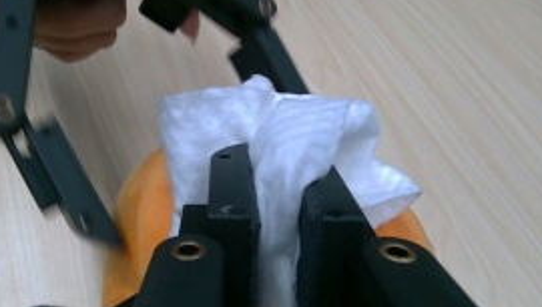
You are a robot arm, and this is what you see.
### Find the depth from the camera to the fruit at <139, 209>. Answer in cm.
The fruit at <139, 209> sits about 10.5 cm away.

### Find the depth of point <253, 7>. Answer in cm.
Point <253, 7> sits about 14.9 cm away.

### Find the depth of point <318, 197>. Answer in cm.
Point <318, 197> sits about 8.0 cm away.

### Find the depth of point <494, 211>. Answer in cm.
Point <494, 211> sits about 28.6 cm away.

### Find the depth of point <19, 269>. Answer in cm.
Point <19, 269> sits about 19.9 cm away.

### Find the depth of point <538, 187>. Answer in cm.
Point <538, 187> sits about 30.5 cm away.

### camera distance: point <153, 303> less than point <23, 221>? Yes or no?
yes

